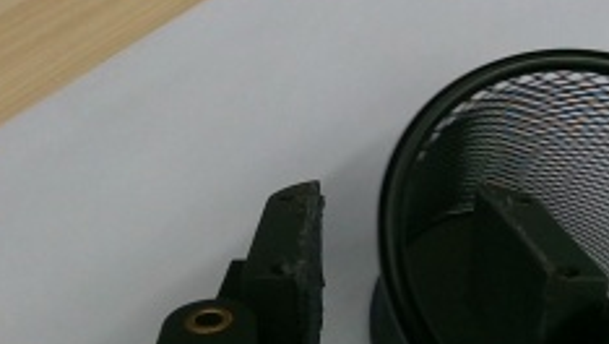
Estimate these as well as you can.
Query: the depth at the surface at (459,337)? A rough figure will do.
Result: 19 cm.
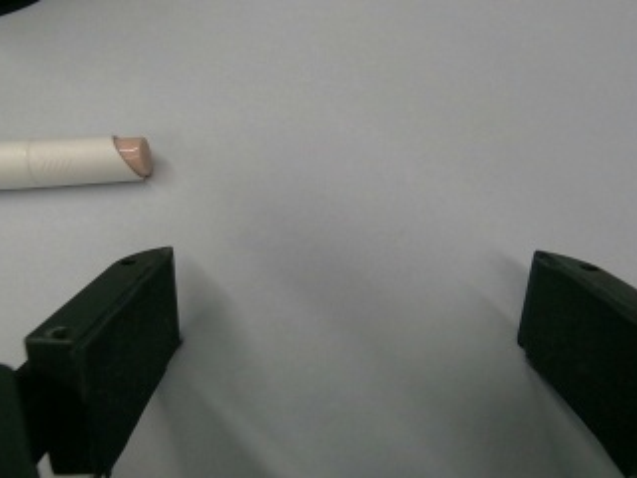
Query: the depth at the surface at (522,116)? A rough figure will do.
Result: 14 cm.
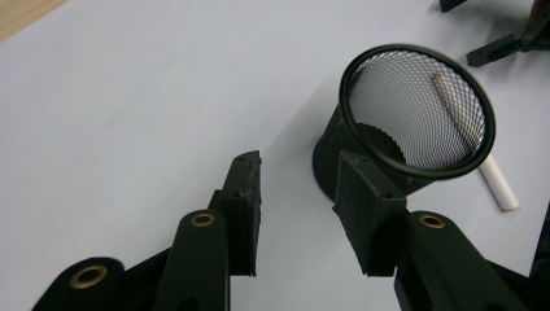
Query: the depth at the surface at (191,158)? A rough figure will do.
Result: 24 cm.
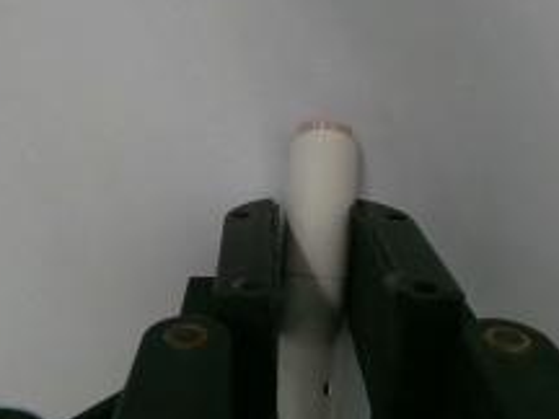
Query: the depth at the surface at (306,223)? A rough figure will do.
Result: 9 cm.
